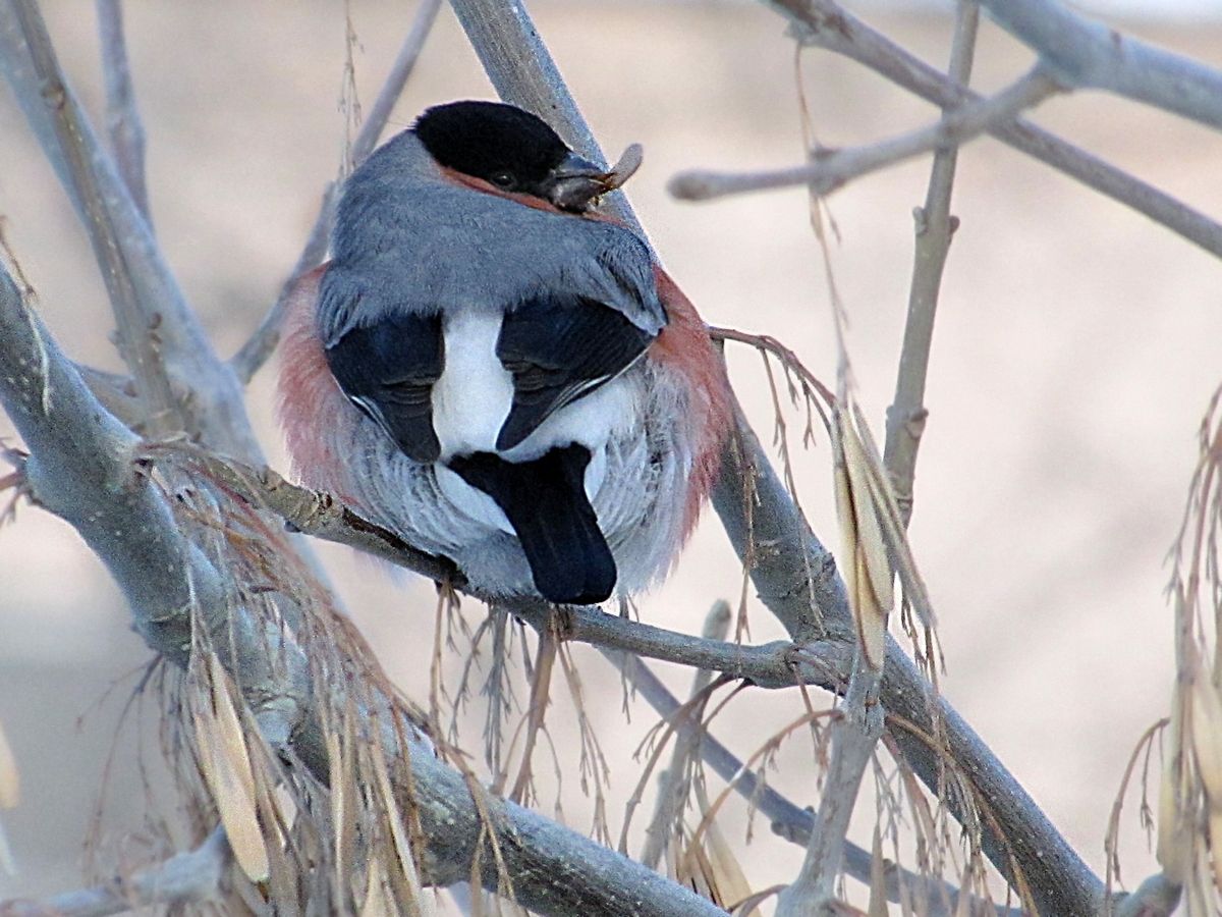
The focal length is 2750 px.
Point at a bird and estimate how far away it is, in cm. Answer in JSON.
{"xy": [502, 365], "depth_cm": 47.6}
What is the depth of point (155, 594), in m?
0.40
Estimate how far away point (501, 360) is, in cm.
47.6
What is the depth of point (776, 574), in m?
0.48
